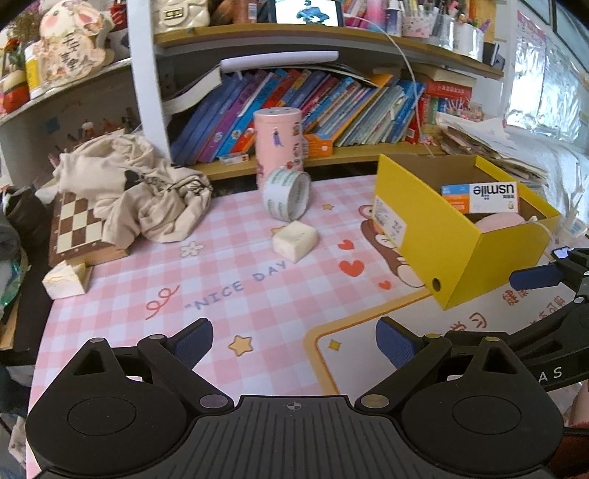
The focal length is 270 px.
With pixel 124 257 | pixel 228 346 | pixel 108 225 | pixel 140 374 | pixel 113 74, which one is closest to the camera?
pixel 140 374

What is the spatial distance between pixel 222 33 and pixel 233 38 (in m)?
0.082

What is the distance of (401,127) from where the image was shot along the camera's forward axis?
0.650 meters

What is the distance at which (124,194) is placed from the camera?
34.4 centimetres

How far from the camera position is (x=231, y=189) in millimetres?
551

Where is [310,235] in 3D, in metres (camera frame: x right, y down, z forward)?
(0.020, -0.026, 0.377)

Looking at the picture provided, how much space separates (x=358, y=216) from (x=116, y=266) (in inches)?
16.12

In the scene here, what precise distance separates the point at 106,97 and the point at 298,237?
2.188 ft

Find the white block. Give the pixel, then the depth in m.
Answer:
(295, 239), 0.367 m

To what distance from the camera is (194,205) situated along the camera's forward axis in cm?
44.0

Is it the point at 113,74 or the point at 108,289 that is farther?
the point at 113,74

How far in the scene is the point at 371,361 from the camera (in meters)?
0.258

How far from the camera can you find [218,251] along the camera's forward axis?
15.48 inches

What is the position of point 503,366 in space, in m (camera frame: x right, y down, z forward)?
(0.067, 0.036, 0.064)

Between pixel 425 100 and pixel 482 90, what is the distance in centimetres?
26.4

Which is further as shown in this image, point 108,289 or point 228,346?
point 108,289

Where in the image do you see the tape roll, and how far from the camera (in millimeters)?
(288, 194), 392 millimeters

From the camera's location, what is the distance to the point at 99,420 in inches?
1.63

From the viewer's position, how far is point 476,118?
2.067ft
